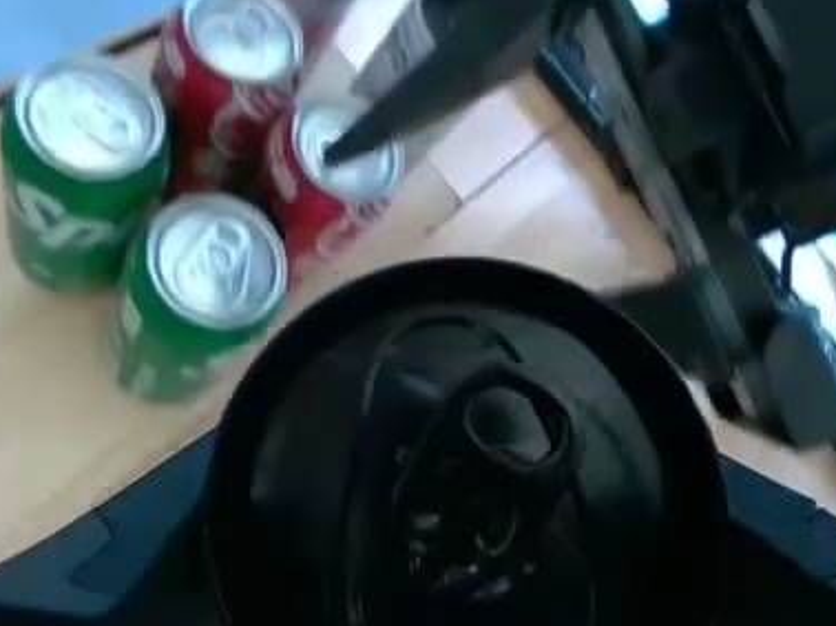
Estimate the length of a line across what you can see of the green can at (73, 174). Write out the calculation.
Real size ~ 6.1 cm
Edges: (6, 180), (167, 166)
Apparent size = sqrt((167 - 6)**2 + (180 - 166)**2) = 162 px
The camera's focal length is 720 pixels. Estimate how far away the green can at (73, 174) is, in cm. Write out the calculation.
Depth = focal length * real size / apparent size = 720 * 6.1 / 162 = 27.1 cm
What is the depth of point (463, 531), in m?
0.07
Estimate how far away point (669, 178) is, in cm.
19.7
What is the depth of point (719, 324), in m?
0.19
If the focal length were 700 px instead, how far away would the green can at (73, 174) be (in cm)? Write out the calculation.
Depth = focal length * real size / apparent size = 700 * 6.1 / 162 = 26.4 cm
